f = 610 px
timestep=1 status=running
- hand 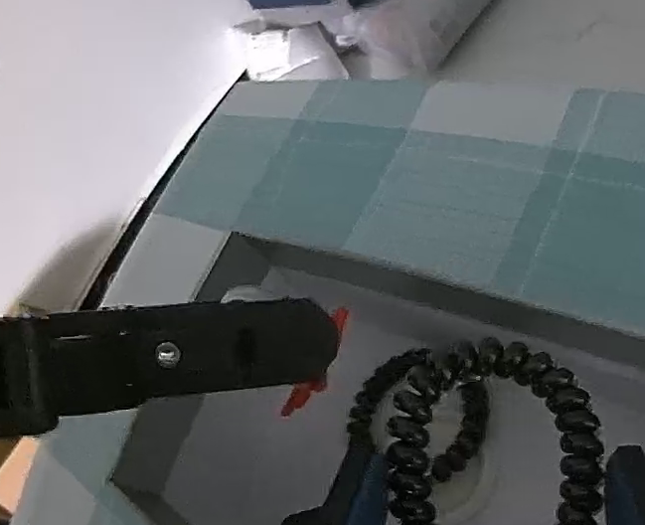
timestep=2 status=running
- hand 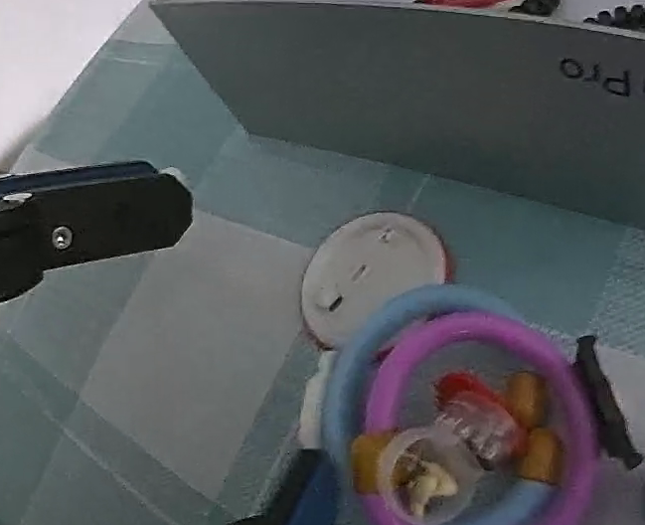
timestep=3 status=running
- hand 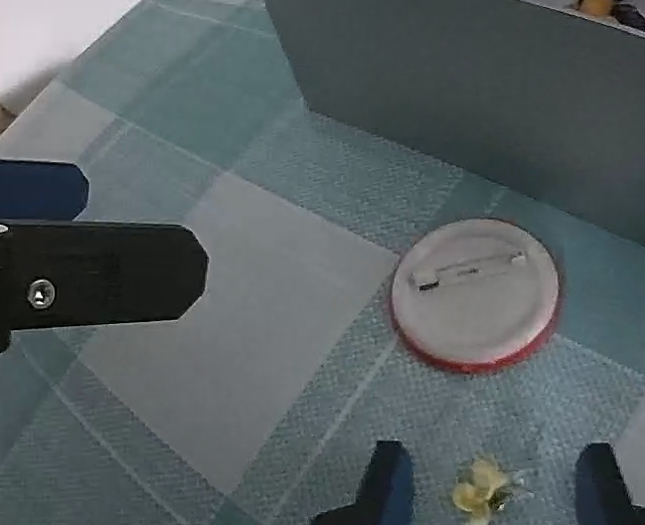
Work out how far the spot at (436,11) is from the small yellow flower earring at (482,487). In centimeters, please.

About 10.1 centimetres apart.

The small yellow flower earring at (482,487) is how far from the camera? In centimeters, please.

It's 11.4 centimetres away.

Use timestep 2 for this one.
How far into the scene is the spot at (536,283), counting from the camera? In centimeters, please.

Roughly 14.0 centimetres.

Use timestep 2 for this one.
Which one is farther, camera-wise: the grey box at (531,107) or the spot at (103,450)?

Probably the spot at (103,450).

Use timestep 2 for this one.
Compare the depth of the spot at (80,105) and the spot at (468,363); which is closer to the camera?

Looks like the spot at (468,363).

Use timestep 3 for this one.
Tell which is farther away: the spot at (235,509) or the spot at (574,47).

The spot at (235,509) is the farther one.

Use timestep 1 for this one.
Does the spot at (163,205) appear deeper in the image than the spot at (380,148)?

yes

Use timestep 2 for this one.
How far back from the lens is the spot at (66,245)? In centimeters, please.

Depth: 13.1 centimetres.

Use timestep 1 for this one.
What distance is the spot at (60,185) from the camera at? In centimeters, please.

Around 95.6 centimetres.

